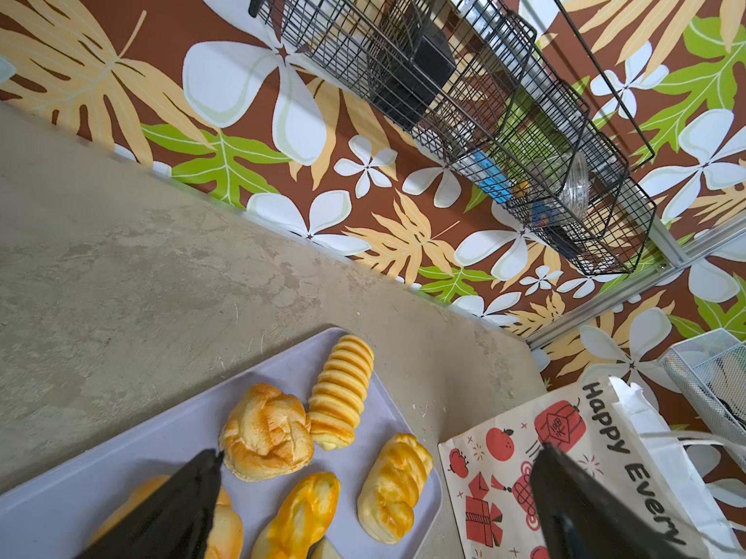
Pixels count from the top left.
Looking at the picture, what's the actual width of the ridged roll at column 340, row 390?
64 mm
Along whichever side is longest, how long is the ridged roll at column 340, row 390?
141 mm
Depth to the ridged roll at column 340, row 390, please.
393 mm
